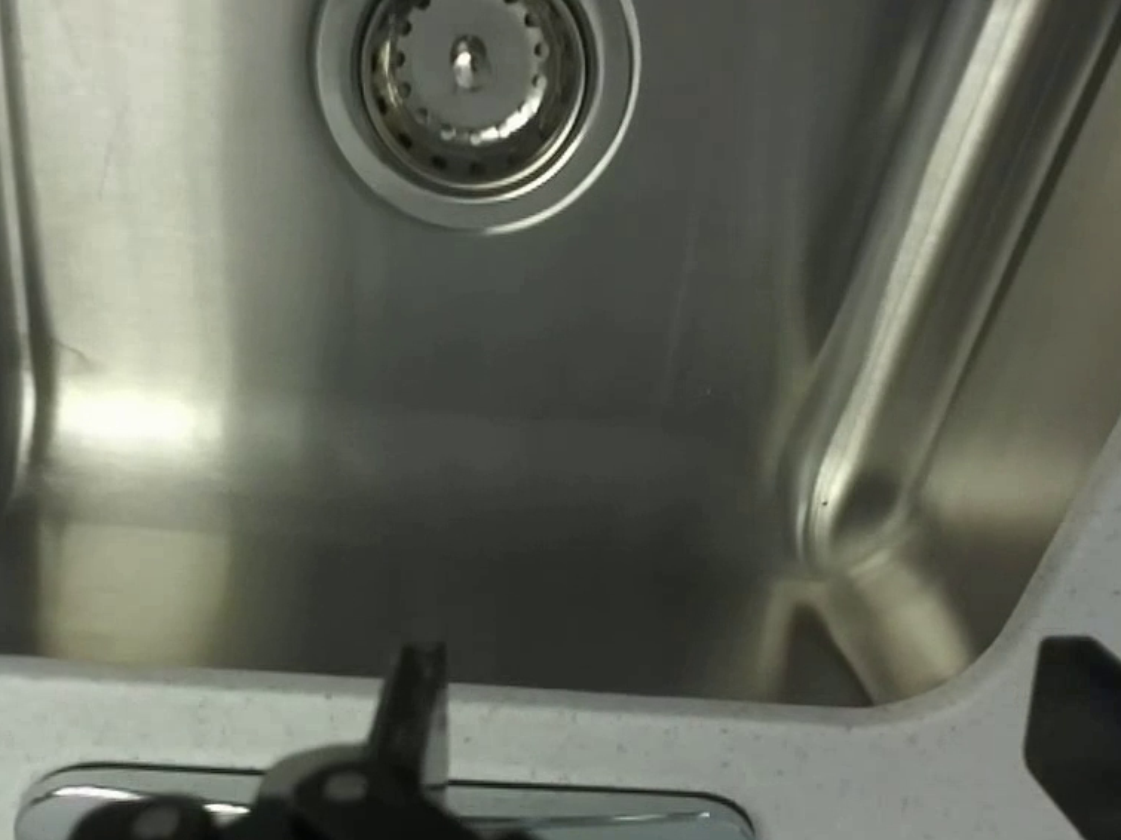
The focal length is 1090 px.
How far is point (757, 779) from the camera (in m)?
0.388
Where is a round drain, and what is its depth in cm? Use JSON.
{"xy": [477, 86], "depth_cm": 41.1}
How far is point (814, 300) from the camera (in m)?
0.448
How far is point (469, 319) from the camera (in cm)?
44.6
